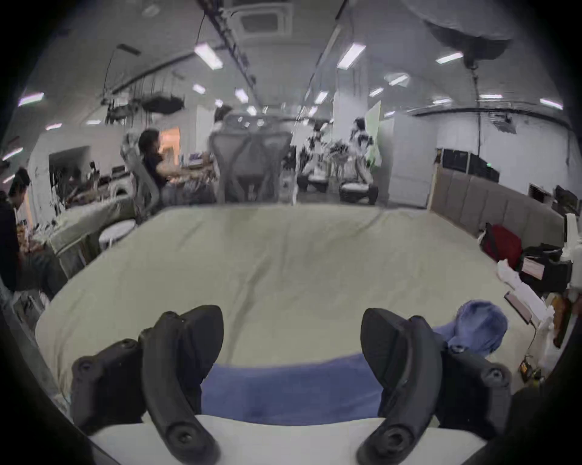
What's the camera's distance to the spot at <176, 144> in cm? Digits only.
500

From where the camera stands, is the spot at <289, 112> or the spot at <405, 207> closer?
spot at <405, 207>

Say how far the spot at <176, 144> is from the spot at <405, 207>. (in cm) Digits only.
745

Pick the farther one: the spot at <189, 185> or the spot at <441, 252>.
spot at <189, 185>

